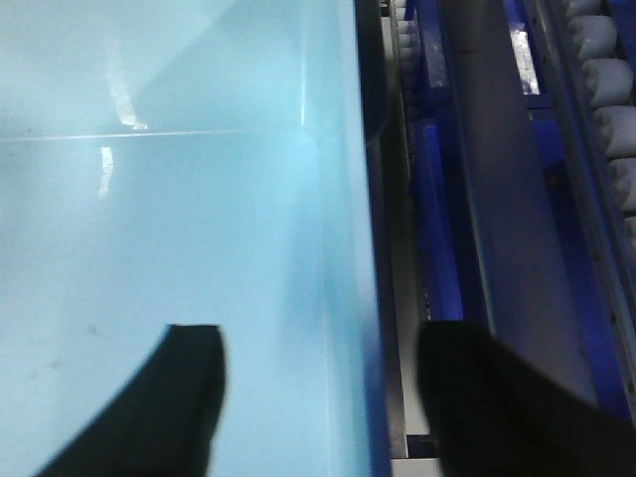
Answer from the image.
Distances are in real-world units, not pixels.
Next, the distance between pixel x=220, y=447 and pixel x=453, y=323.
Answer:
150 millimetres
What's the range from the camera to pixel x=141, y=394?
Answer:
83 millimetres
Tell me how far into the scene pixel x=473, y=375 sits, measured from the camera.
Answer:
88 millimetres
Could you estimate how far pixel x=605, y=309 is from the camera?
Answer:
302 millimetres
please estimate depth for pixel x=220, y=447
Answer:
213 millimetres
